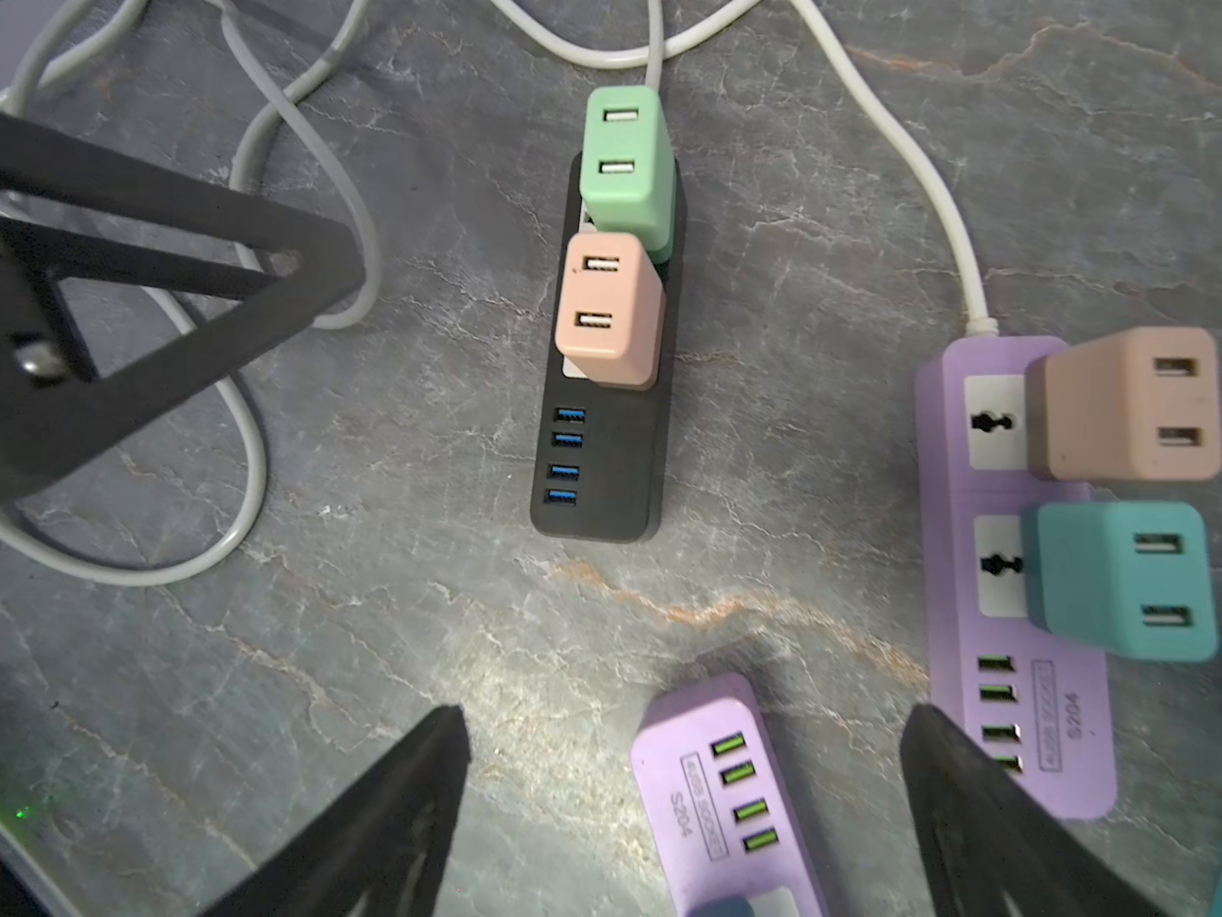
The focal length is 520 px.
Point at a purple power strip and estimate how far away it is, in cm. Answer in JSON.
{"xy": [703, 714], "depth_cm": 19.0}
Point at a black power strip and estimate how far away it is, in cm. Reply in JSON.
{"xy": [601, 428], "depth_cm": 21.0}
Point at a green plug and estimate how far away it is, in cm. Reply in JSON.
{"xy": [626, 176], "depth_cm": 17.3}
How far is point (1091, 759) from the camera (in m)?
0.176
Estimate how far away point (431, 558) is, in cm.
24.1
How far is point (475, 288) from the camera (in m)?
0.258
